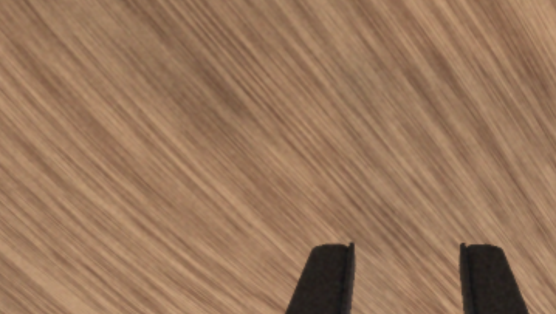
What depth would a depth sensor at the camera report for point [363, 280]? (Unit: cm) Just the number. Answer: 12.3
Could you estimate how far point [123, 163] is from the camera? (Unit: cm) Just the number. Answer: 10.6
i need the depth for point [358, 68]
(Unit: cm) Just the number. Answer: 10.3
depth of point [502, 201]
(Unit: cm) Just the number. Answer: 11.9
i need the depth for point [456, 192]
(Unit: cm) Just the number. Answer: 11.6
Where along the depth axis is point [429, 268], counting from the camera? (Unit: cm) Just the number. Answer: 12.4
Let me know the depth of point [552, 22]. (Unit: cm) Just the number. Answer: 10.2
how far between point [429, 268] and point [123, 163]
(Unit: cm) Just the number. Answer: 7.0
